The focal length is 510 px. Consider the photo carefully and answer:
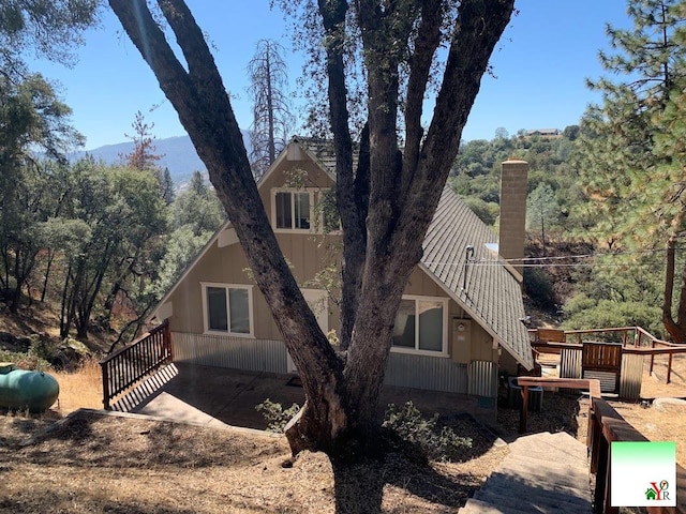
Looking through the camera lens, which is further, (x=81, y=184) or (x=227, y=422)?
(x=81, y=184)

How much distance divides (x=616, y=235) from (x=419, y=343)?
15.0 ft

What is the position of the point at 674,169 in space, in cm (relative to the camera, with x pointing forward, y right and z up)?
(792, 513, 135)

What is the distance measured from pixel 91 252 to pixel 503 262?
16.4 meters

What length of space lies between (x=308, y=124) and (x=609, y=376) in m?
8.67

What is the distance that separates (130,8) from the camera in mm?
5137

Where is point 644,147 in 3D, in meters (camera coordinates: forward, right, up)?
(14.50, 8.54, 3.11)

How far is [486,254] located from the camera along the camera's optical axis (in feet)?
47.6

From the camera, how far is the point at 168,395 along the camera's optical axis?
10602mm

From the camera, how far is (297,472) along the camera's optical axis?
5.65m

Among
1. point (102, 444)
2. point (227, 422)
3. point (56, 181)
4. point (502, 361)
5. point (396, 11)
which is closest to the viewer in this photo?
point (396, 11)

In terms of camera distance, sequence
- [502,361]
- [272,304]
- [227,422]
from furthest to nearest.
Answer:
1. [502,361]
2. [227,422]
3. [272,304]

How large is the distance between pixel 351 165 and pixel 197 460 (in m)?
4.18

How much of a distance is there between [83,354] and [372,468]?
15.1 metres

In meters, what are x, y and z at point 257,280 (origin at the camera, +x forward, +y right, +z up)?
(5.68, -0.94, -0.26)

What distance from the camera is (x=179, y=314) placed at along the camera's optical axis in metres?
12.0

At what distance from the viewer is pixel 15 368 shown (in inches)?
384

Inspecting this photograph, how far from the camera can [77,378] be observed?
12.9 m

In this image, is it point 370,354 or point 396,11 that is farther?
point 370,354

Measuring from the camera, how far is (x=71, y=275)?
2170cm

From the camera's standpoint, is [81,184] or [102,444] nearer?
[102,444]

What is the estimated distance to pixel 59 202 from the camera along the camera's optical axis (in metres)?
20.8

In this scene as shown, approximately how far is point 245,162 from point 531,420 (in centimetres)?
762
